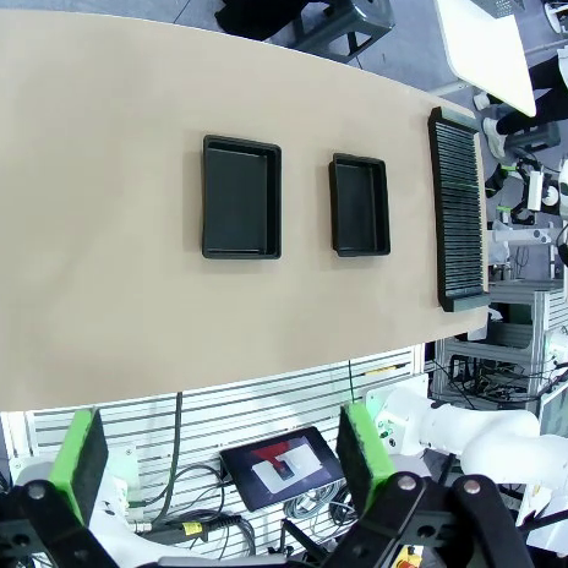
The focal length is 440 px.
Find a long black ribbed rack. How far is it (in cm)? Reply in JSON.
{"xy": [451, 130], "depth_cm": 93.3}
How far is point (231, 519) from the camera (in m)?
0.869
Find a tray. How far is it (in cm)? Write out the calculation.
Position in the image: (359, 181)
Edges: (357, 157), (361, 255)
Size in the image = √((361 − 357)² + (255 − 157)²) = 98 px
Physical size ≈ 18.9 cm
Distance from the camera = focal length × physical size / size in the image = 440 × 18.9 / 98 = 84.9 cm
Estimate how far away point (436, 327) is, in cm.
95.7
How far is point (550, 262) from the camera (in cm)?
314.0
